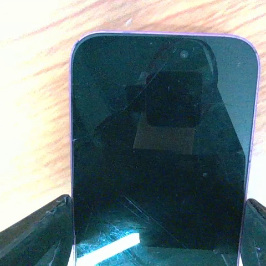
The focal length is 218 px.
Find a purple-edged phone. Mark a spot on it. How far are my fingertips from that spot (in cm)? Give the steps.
Where the fingertips would meet: pixel (158, 205), depth ≈ 9.6 cm
Purple-edged phone: pixel (163, 144), depth ≈ 8.6 cm
Forward = object depth − fingertip depth = 8.6 − 9.6 = -1.0 cm
Right of the fingertips ≈ 0.2 cm
Down from the fingertips ≈ -2.8 cm
Straight-line distance = √(forward² + right² + down²) = √((-1.0)² + 0.2² + (-2.8)²) = 3.0 cm
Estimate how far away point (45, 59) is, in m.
0.101
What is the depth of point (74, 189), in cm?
8.9
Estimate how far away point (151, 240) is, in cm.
9.1
